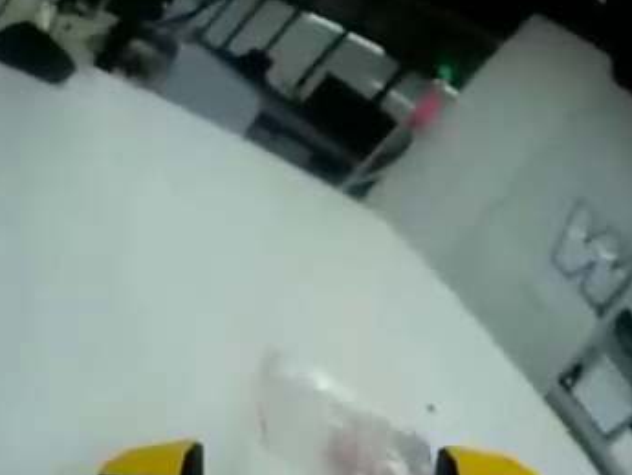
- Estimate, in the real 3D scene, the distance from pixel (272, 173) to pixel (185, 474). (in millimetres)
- 518mm
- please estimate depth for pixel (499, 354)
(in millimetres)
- 689mm
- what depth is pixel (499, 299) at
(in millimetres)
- 2330mm
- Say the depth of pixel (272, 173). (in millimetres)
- 569mm
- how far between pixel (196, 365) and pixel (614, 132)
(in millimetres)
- 2985mm
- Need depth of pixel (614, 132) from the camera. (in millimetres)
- 2059mm
